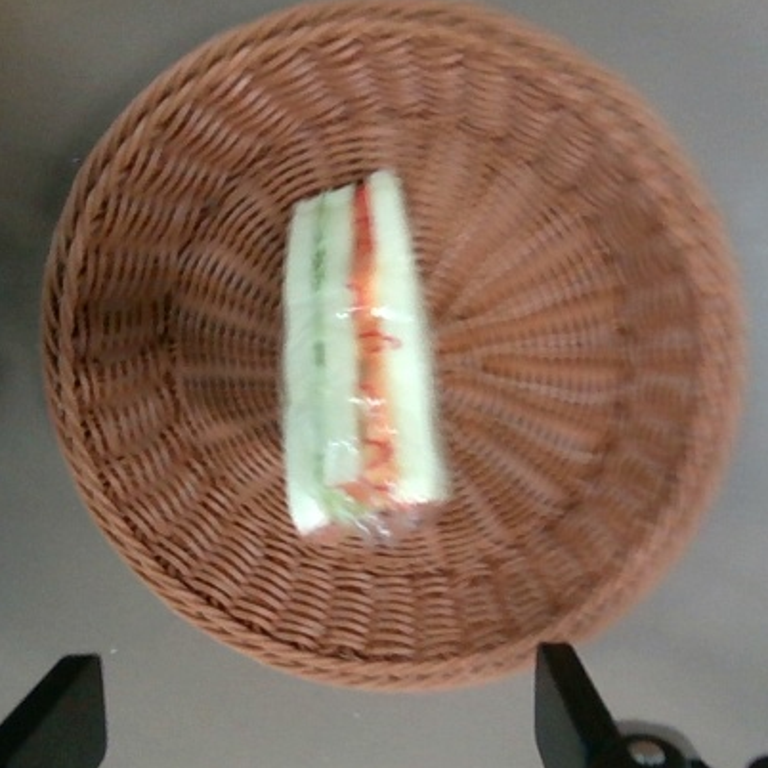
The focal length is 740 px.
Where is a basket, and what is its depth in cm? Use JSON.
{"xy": [597, 369], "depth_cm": 34.9}
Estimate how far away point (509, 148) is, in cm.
32.6
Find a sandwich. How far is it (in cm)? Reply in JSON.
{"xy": [363, 362], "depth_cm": 27.5}
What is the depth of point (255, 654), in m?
0.34
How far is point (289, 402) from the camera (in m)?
0.28
